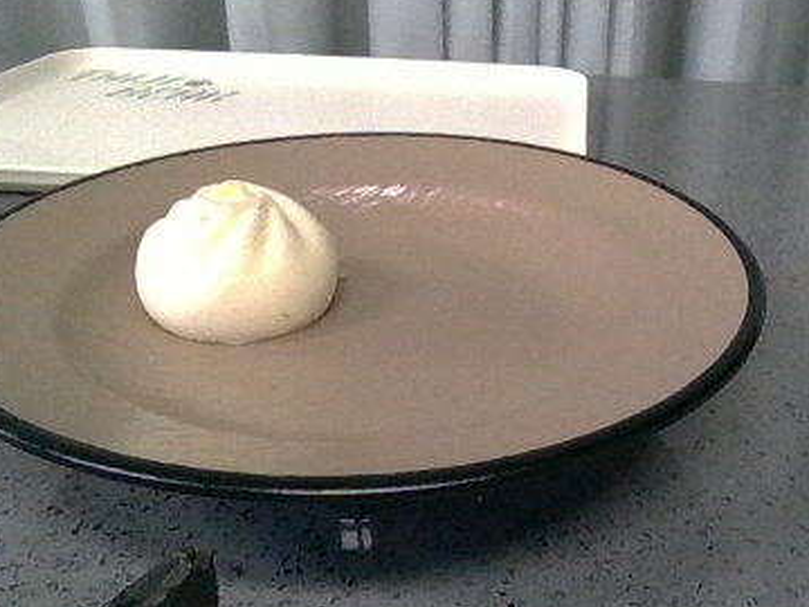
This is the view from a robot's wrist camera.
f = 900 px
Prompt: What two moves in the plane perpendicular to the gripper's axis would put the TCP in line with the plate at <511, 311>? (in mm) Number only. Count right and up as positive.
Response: -1, -53

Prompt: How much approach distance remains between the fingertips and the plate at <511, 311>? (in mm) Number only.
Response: 177

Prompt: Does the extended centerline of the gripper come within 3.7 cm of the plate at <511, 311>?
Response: nope

